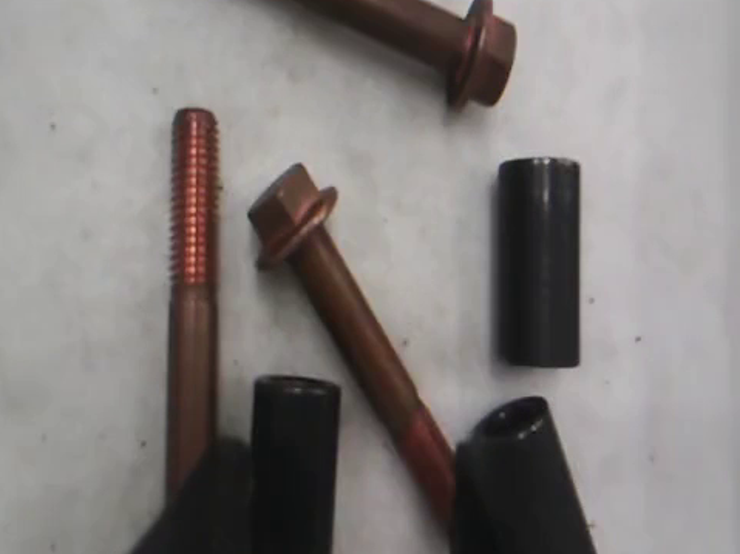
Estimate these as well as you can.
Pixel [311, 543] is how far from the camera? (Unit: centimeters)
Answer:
approx. 13.4cm
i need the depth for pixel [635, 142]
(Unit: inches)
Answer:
approx. 6.7in
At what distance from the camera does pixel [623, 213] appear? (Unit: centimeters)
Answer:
approx. 16.9cm
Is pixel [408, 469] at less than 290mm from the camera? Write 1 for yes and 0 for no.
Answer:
1
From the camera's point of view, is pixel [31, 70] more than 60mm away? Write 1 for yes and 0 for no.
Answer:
1
